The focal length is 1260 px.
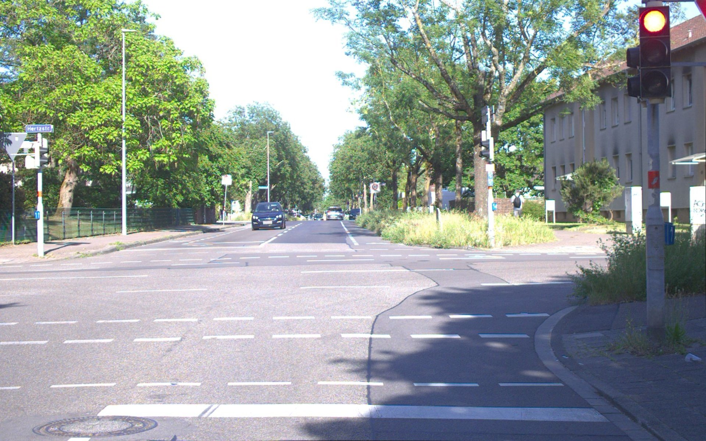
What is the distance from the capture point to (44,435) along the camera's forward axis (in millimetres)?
8046

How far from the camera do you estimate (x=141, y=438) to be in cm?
785

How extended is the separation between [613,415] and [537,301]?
833cm

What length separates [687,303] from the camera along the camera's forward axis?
15.1 meters

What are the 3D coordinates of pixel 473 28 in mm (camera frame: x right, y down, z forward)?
(4010, -6110, 41200)

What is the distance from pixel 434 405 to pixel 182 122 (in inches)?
1828

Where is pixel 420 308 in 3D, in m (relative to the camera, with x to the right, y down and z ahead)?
(0.91, 1.20, 16.50)

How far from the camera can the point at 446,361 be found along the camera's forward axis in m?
11.4

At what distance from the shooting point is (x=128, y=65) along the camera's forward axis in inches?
2341

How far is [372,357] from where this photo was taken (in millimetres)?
11608

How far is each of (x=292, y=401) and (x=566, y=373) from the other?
2750 mm

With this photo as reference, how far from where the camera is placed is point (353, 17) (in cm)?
4048

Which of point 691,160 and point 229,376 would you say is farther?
point 691,160

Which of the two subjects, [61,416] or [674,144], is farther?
[674,144]

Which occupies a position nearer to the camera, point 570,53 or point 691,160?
point 570,53

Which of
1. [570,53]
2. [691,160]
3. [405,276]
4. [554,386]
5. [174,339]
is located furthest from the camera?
[691,160]

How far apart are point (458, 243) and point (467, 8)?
9.78 meters

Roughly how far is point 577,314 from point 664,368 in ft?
15.5

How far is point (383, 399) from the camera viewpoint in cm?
941

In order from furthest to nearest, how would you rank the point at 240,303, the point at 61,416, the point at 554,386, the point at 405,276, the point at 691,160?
1. the point at 691,160
2. the point at 405,276
3. the point at 240,303
4. the point at 554,386
5. the point at 61,416

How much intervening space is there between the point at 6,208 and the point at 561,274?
26.2 metres

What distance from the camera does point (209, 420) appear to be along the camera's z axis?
8.36 metres

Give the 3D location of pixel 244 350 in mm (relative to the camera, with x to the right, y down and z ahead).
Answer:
(-1020, 1286, 12111)
